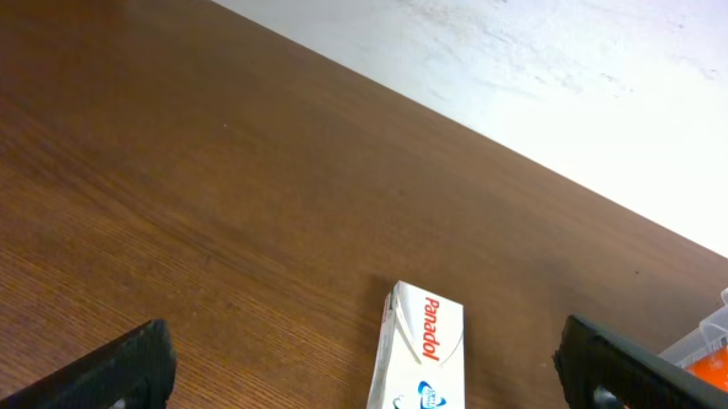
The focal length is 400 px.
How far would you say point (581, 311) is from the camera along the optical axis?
37.2cm

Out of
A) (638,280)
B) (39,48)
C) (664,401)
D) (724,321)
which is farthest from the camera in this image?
(638,280)

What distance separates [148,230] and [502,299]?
28.5cm

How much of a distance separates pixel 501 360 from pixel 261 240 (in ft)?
0.658

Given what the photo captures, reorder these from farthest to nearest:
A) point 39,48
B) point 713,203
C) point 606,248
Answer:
1. point 713,203
2. point 606,248
3. point 39,48

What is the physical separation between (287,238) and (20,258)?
0.525ft

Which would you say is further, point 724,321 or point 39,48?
point 39,48

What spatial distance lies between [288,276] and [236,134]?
173mm

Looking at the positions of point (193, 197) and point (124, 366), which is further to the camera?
point (193, 197)

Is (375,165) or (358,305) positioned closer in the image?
(358,305)

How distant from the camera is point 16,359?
195 mm

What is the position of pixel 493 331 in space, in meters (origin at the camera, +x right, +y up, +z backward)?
(0.103, -0.100, -0.315)

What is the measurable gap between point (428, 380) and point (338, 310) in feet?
0.259

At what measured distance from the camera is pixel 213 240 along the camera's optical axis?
28.7cm

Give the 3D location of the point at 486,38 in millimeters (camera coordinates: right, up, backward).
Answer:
(164, 222, -527)

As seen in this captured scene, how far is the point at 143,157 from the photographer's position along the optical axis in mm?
322

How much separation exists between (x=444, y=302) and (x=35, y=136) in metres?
0.326

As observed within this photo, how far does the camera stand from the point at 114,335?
218 mm

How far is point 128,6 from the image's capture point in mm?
507

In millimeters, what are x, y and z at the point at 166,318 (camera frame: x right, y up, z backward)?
(-115, -67, -235)

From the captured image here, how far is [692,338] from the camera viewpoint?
0.302 meters

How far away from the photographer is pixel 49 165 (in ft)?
0.935

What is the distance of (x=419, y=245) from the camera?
1.187 feet
